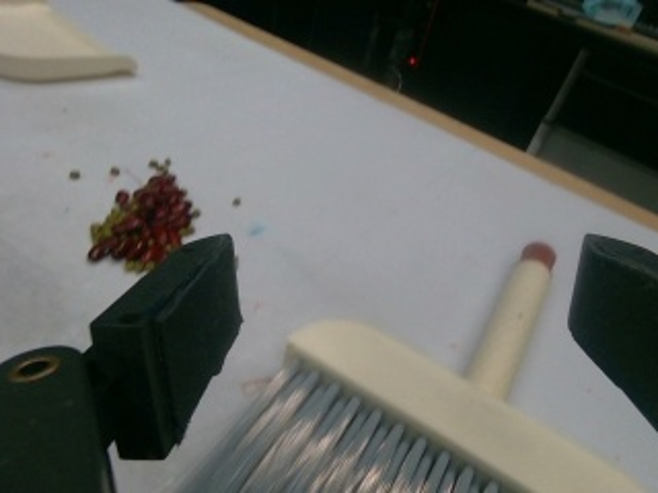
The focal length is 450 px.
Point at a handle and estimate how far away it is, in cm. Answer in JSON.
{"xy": [492, 370], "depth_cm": 20.8}
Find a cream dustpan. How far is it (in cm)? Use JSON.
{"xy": [11, 33], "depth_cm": 38.6}
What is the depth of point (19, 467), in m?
0.045
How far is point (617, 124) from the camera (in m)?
1.504
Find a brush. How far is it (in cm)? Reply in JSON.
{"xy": [364, 422], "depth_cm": 17.2}
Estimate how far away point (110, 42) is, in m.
0.430
